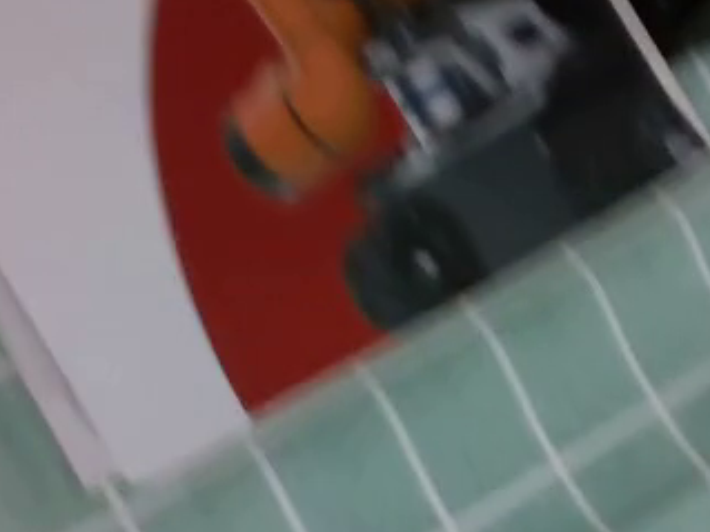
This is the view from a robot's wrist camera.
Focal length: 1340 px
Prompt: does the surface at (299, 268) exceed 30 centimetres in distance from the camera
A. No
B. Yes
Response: B

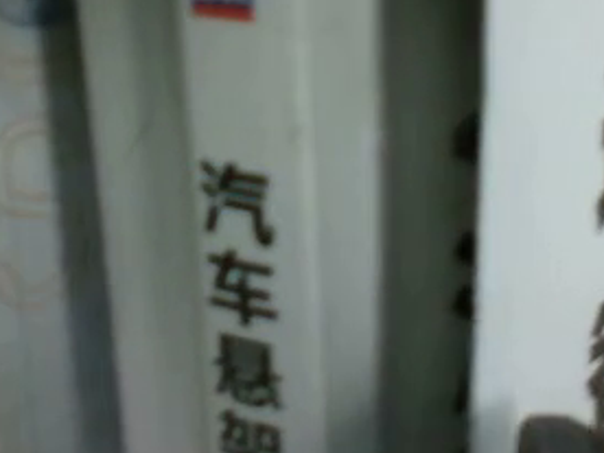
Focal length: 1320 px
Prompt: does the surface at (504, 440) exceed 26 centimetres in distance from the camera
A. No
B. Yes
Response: A

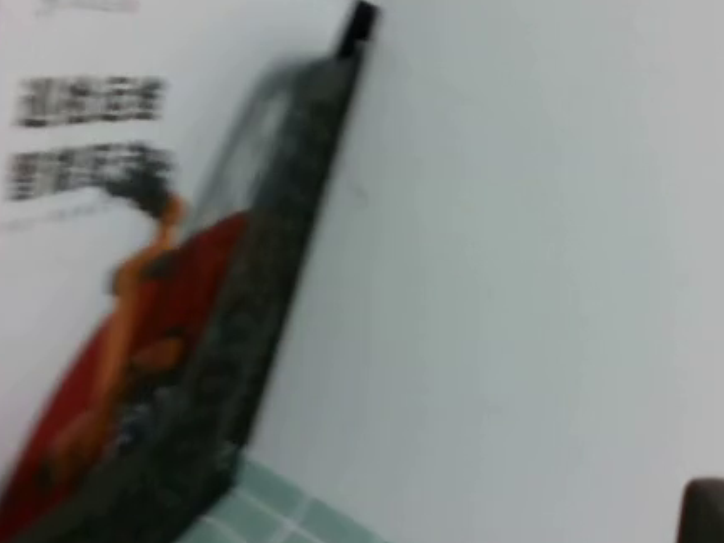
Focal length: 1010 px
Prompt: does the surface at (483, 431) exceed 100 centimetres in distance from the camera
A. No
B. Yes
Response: A

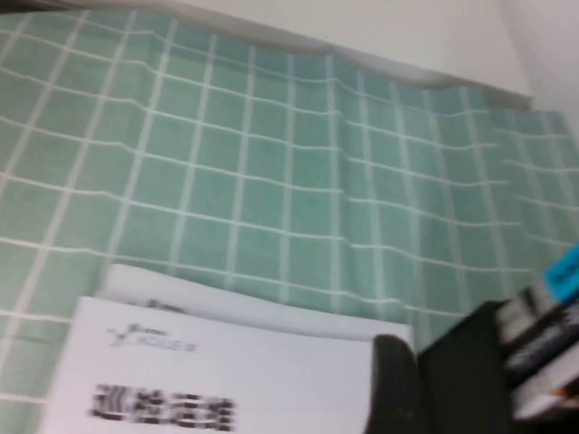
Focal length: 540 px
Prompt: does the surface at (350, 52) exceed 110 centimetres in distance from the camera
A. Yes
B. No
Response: B

